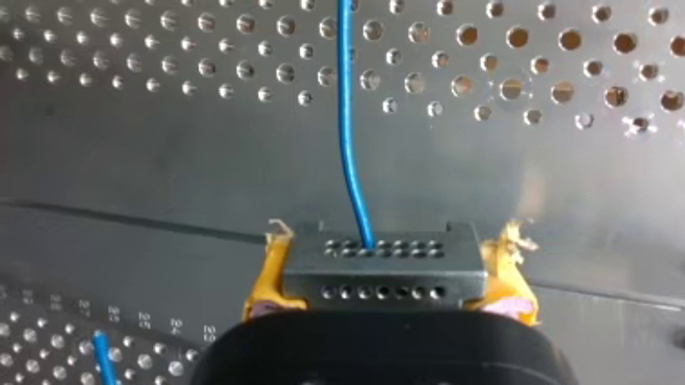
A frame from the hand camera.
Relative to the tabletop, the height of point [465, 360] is 6.4 inches.
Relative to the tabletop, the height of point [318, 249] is 4.9 inches.
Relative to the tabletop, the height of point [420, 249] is 4.7 inches.
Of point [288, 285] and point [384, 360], point [288, 285] is lower.
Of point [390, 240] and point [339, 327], point [390, 240] is lower.
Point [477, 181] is 0.0 inches above the tabletop.
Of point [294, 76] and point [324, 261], point [324, 261] is higher.
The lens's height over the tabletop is 9.2 inches.
